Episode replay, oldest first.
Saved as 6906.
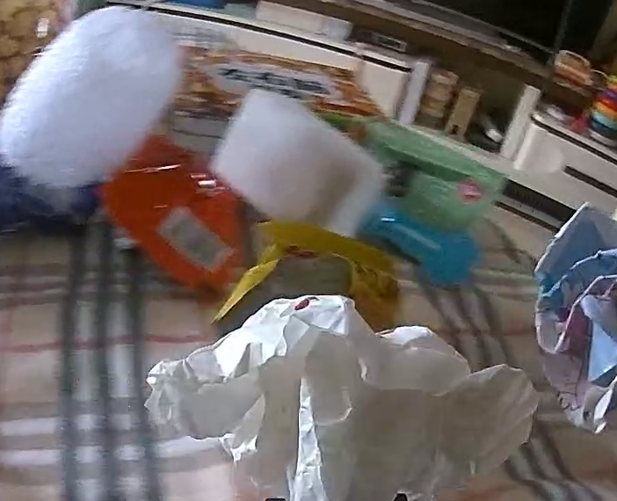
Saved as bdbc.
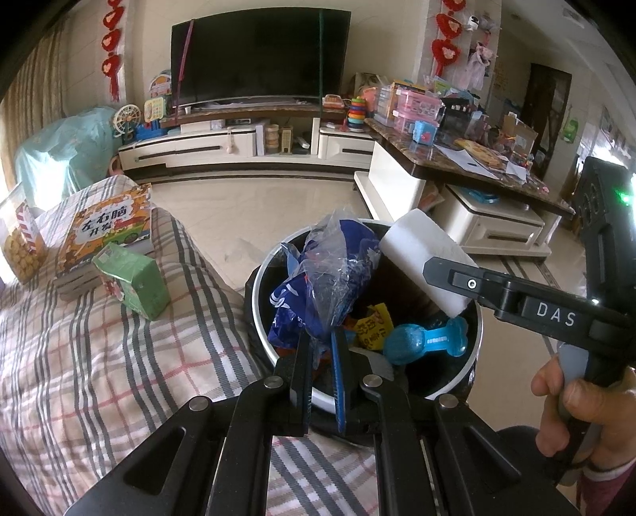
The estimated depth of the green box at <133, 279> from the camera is 5.9 in.
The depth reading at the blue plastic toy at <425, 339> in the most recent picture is 8.5 in.
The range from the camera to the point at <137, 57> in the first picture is 7.3 in.
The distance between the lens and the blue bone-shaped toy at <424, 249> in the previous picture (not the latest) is 10.2 in.
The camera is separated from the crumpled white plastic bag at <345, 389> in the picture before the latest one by 3.8 in.
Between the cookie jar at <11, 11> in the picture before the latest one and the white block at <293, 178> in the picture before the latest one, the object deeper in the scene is the cookie jar.
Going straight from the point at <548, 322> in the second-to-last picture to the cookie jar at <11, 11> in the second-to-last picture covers 15.5 in.
